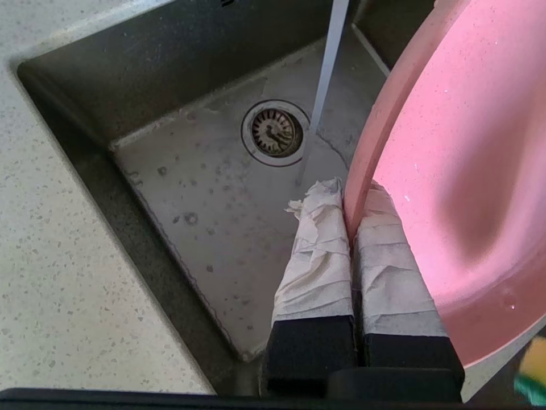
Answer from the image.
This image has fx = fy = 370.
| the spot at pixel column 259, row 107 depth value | 0.600 meters |
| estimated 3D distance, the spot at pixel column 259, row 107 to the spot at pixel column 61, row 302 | 0.401 meters |
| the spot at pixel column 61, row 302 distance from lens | 0.303 meters |
